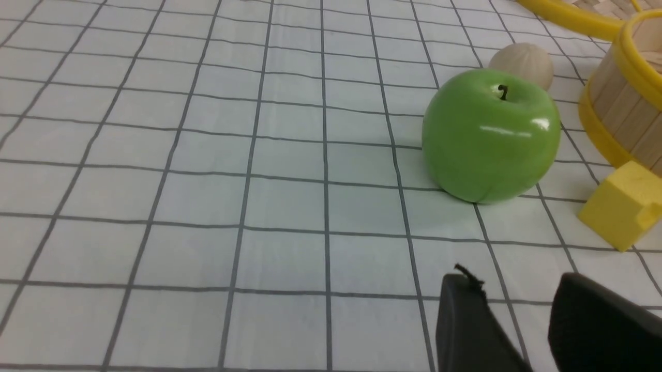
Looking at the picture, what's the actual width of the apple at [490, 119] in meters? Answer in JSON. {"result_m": 0.077}
